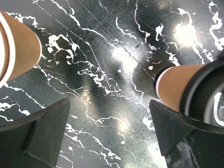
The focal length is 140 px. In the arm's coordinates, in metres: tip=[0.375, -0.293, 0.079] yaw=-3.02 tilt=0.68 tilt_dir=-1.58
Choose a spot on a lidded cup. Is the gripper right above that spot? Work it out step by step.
Lidded cup: pixel (175, 88)
Spot straight below the gripper: (106, 89)
Gap right in the image ≈ 0.073 m
Gap up in the image ≈ 0.016 m
Image right, in the arm's axes = (cos(yaw), sin(yaw)) = (cos(-3.02), sin(-3.02)) = (-0.993, -0.121)
Image up, in the arm's axes = (-sin(yaw), cos(yaw)) = (0.121, -0.993)
Move = gap right * image right + gap up * image up = 0.073 * (-0.993, -0.121) + 0.016 * (0.121, -0.993) = (-0.071, -0.025) m
Goal = tip + move = (0.375, -0.293) + (-0.071, -0.025) = (0.304, -0.318) m
Length of the move = sqrt((-0.071)^2 + (-0.025)^2) = 0.075 m
Lined up (within 0.02 m)? 0.075 >= 0.02, so no
